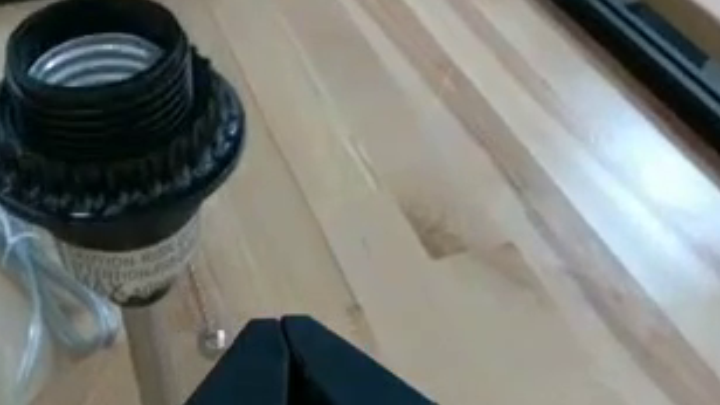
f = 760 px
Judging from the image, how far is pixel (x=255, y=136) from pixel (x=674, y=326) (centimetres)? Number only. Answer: 24.2
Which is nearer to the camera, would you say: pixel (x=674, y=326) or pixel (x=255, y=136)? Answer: pixel (x=674, y=326)
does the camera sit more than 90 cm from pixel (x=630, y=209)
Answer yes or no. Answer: no
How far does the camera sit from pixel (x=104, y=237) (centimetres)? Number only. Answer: 14.0
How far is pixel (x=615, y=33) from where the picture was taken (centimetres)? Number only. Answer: 54.7
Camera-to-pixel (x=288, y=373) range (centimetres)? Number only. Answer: 8.7
